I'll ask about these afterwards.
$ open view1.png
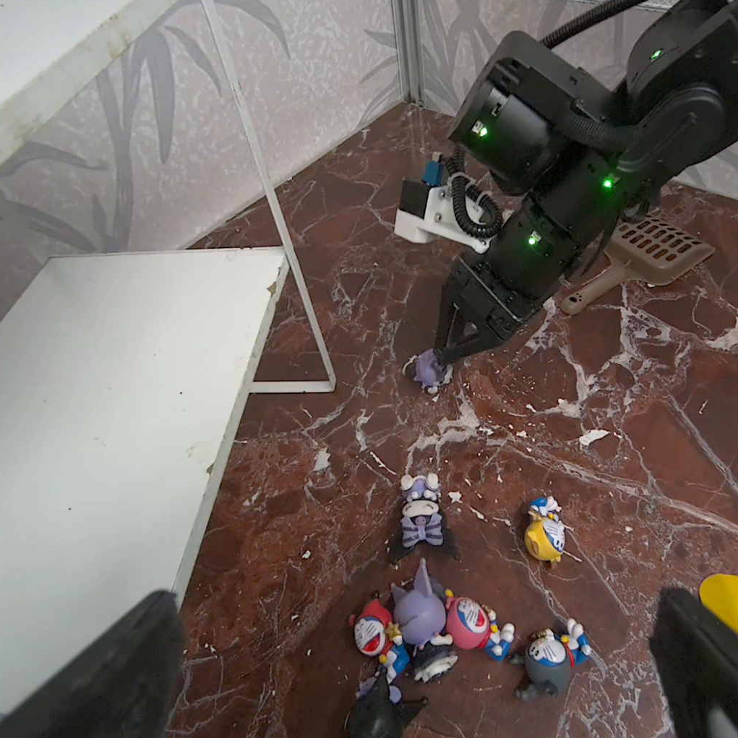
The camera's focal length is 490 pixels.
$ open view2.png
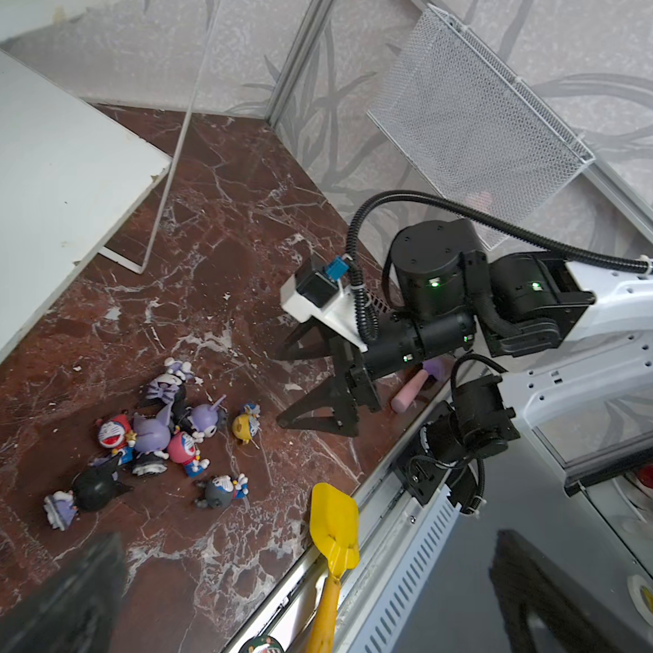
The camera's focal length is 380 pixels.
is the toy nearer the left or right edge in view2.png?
Left.
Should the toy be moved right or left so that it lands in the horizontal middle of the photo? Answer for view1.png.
Left.
